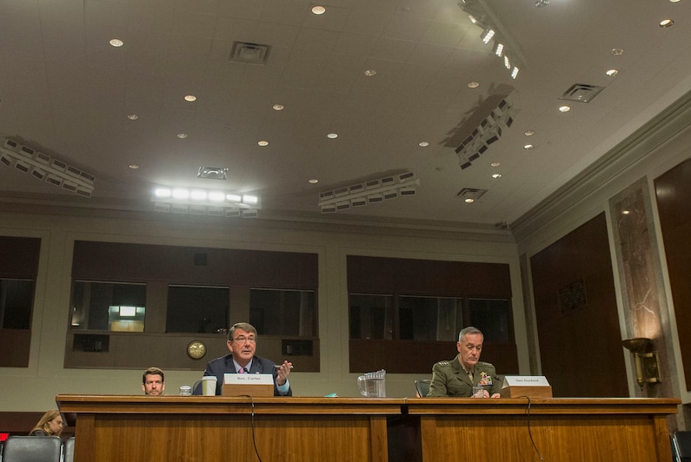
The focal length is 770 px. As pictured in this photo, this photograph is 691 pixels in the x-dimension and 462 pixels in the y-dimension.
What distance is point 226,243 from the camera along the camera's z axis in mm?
13297

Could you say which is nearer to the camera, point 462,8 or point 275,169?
point 462,8

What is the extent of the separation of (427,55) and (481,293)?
6.43 m

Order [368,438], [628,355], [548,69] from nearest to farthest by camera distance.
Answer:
[368,438] < [548,69] < [628,355]

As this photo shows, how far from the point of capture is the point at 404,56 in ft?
28.3

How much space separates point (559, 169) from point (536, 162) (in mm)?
548

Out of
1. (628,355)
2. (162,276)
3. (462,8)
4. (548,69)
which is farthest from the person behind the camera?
(162,276)

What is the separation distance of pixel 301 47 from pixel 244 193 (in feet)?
14.5

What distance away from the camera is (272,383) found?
4.25 m

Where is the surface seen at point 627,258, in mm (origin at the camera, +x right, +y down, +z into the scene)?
(4086, 396, 11053)

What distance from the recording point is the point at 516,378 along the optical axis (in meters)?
4.64

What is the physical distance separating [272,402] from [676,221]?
764 cm

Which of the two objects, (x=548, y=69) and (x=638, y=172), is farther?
(x=638, y=172)

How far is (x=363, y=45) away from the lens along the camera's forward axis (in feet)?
27.6

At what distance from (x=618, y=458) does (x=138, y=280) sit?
956 centimetres

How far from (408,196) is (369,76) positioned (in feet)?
13.0

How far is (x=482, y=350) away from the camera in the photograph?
13.4m

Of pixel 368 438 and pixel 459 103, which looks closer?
pixel 368 438

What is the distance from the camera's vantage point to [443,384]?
5.27 metres

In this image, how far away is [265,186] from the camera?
12.3m

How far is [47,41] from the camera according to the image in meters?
8.28

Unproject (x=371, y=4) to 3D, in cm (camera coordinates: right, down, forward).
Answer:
(26, -224, 771)

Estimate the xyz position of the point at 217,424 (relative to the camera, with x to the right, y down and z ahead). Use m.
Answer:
(-0.67, 1.02, 4.09)
